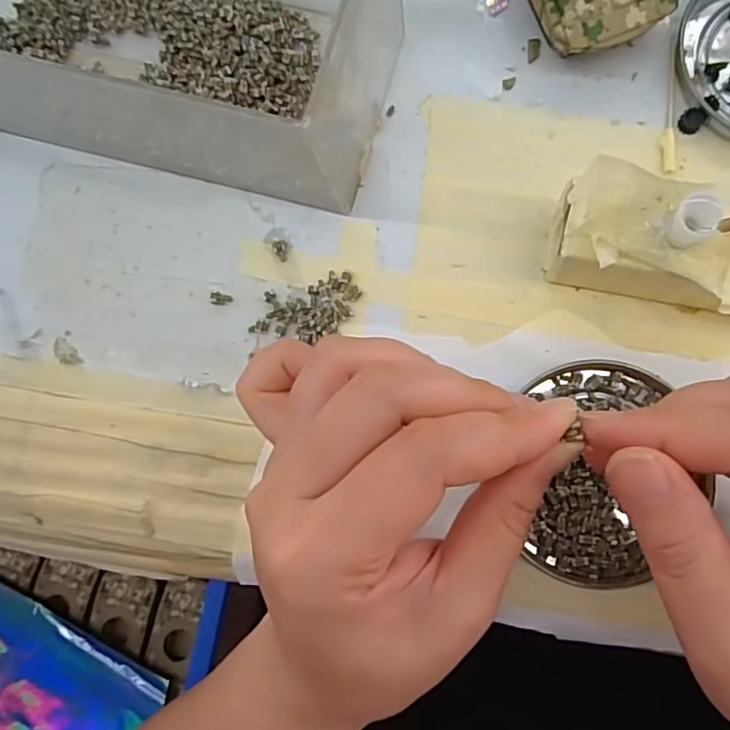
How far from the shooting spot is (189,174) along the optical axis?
255mm

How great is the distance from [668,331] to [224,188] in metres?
0.189

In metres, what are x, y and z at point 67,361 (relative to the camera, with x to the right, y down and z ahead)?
(-0.119, -0.001, 0.258)

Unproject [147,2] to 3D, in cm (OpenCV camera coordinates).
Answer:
(-9.1, -15.6, 26.8)

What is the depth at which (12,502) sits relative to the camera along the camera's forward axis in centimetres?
24.7

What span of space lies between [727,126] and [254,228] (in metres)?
0.194

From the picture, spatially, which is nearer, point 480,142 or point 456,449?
point 456,449

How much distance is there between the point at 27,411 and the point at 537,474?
0.203m

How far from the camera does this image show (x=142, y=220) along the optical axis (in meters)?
0.260

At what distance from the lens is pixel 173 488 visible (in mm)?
233

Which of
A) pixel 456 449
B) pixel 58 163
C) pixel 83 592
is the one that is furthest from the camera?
pixel 83 592

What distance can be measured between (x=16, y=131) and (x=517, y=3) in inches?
8.70

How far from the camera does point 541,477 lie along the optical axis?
15.3 centimetres

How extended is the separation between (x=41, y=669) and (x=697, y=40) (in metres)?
0.637

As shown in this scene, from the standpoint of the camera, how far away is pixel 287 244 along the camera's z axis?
246 mm

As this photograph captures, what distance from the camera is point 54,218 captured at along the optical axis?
0.268 meters

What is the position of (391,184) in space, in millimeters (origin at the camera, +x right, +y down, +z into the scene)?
(13, -74, 243)

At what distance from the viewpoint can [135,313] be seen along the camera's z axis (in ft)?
0.837

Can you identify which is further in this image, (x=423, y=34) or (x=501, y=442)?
(x=423, y=34)

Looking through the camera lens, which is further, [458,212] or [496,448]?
[458,212]

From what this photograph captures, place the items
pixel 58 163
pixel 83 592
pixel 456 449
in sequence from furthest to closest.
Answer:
pixel 83 592, pixel 58 163, pixel 456 449

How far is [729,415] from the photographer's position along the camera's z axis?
133 millimetres

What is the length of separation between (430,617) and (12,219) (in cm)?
24.3
